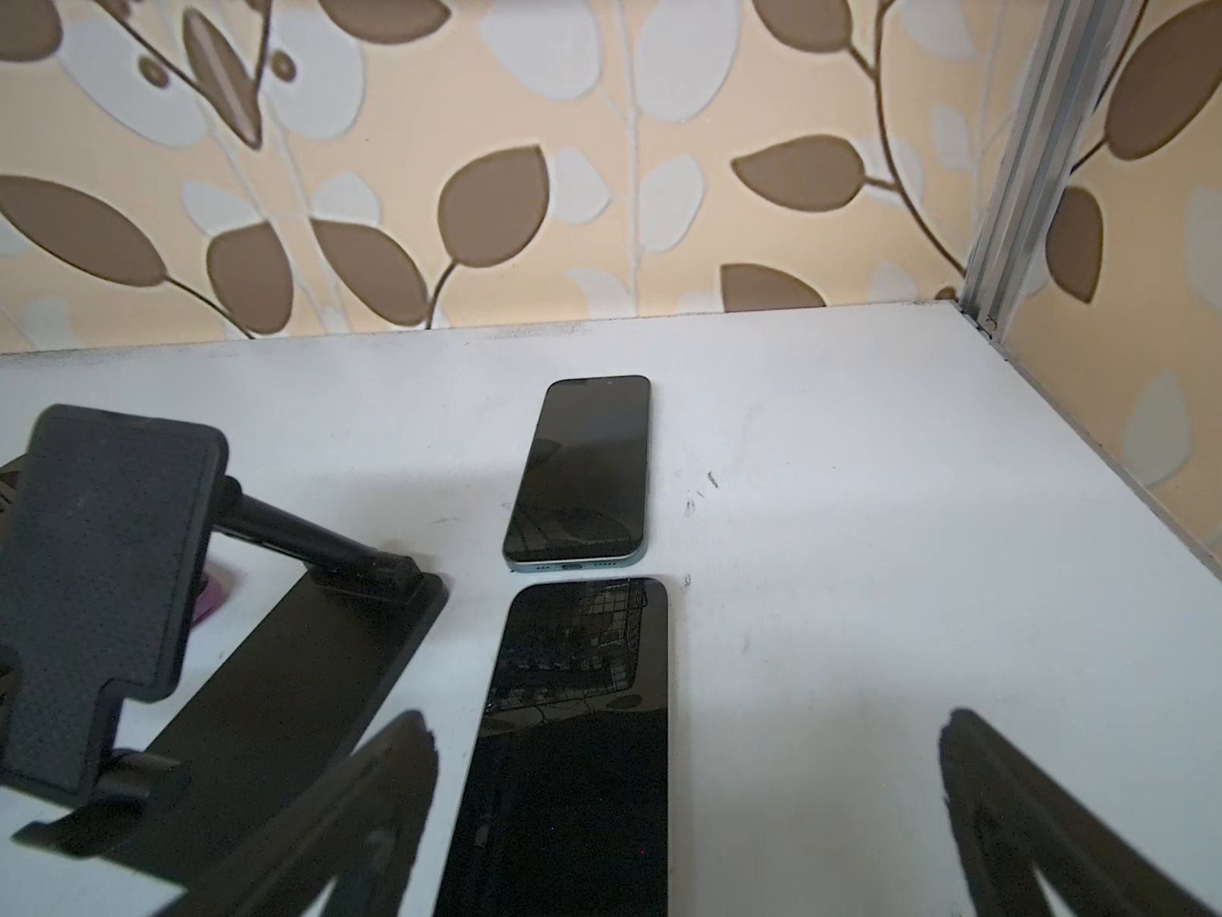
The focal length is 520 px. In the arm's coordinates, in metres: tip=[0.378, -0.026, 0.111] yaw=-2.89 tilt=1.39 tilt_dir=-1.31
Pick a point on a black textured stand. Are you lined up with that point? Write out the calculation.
Black textured stand: pixel (280, 714)
Where the gripper would land if lowered vertically: (699, 914)
Gap right in the picture ≈ -0.160 m
Gap up in the picture ≈ 0.053 m
Picture right, in the arm's axes = (cos(yaw), sin(yaw)) = (cos(-2.89), sin(-2.89)) = (-0.969, -0.249)
Picture up, in the arm's axes = (-sin(yaw), cos(yaw)) = (0.249, -0.969)
Move = gap right × picture right + gap up × picture up = -0.160 × (-0.969, -0.249) + 0.053 × (0.249, -0.969) = (0.168, -0.012) m
New position = tip + move = (0.378, -0.026) + (0.168, -0.012) = (0.546, -0.038) m
Distance to move = √(0.168² + (-0.012)²) = 0.168 m
Lined up (within 0.02 m)? 0.168 ≥ 0.02, so no
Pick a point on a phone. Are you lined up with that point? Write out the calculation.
Phone: pixel (575, 526)
Where the gripper would land if lowered vertically: (699, 914)
Gap right in the picture ≈ -0.060 m
Gap up in the picture ≈ 0.143 m
Picture right, in the arm's axes = (cos(yaw), sin(yaw)) = (cos(-2.89), sin(-2.89)) = (-0.969, -0.249)
Picture up, in the arm's axes = (-sin(yaw), cos(yaw)) = (0.249, -0.969)
Move = gap right × picture right + gap up × picture up = -0.060 × (-0.969, -0.249) + 0.143 × (0.249, -0.969) = (0.094, -0.124) m
New position = tip + move = (0.378, -0.026) + (0.094, -0.124) = (0.472, -0.150) m
Distance to move = √(0.094² + (-0.124)²) = 0.156 m
Lined up (within 0.02 m)? 0.156 ≥ 0.02, so no
